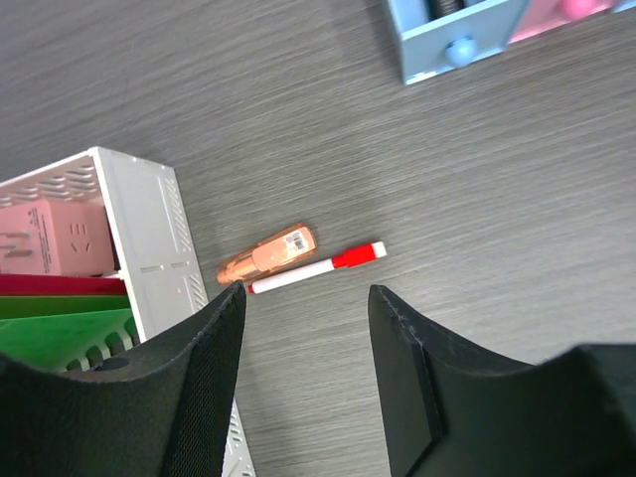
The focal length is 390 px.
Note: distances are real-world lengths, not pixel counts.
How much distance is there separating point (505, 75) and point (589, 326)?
191mm

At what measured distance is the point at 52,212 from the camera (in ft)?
0.914

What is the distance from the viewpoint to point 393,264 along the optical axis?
298 millimetres

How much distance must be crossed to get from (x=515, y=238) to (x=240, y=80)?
0.805 ft

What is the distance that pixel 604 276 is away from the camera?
0.272 m

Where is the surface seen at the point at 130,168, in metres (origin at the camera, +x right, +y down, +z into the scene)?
(-0.131, -0.050, 0.270)

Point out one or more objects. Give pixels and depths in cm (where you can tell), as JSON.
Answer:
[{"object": "red-capped white marker", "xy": [315, 266], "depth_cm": 30.0}, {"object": "white mesh organiser", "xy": [149, 248]}, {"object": "orange tube", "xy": [266, 254], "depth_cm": 30.2}]

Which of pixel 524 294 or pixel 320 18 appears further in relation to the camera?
pixel 320 18

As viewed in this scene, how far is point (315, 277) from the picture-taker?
0.309 metres

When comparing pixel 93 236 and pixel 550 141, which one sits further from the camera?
pixel 93 236

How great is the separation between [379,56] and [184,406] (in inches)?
11.46

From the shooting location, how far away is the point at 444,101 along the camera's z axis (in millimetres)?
289

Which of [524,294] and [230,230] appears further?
[230,230]

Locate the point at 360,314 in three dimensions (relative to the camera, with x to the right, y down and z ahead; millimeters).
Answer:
(32, 57, 304)

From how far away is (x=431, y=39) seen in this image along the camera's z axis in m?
0.230

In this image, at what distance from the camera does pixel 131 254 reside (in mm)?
246

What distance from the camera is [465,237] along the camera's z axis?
28.9cm

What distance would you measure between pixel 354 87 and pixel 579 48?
161 mm
